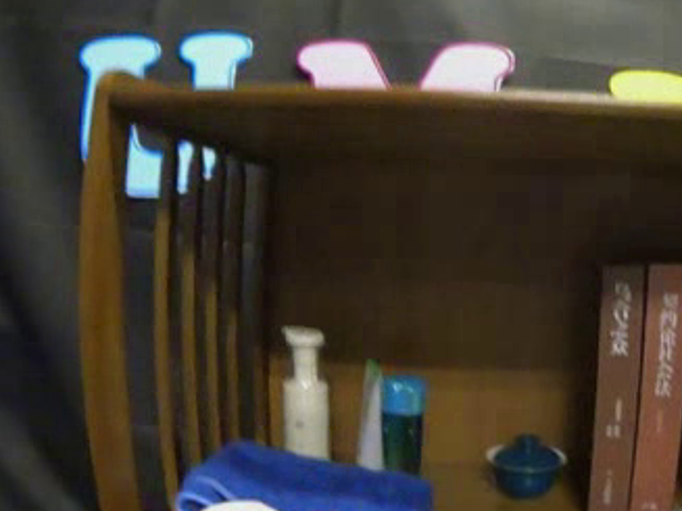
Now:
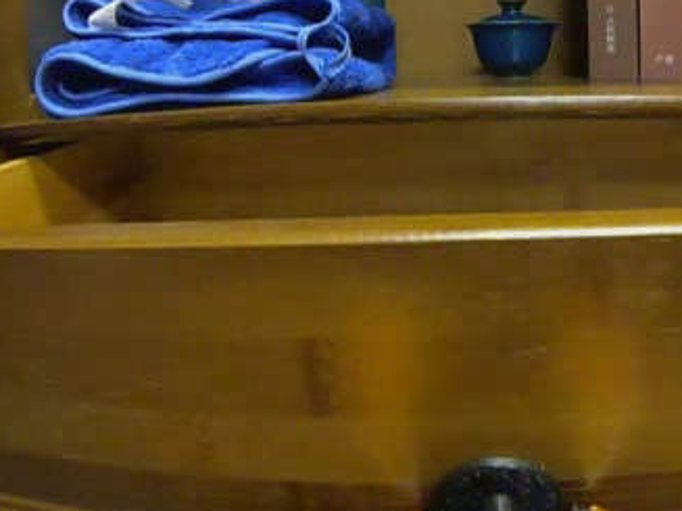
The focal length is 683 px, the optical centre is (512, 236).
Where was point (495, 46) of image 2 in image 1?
[510, 481]
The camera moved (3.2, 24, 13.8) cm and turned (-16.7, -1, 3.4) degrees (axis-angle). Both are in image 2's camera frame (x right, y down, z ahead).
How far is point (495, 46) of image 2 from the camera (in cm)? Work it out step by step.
Match in image 1: (510, 481)
Lens distortion: too large to triangulate
Estimated depth ≈ 50.5 cm
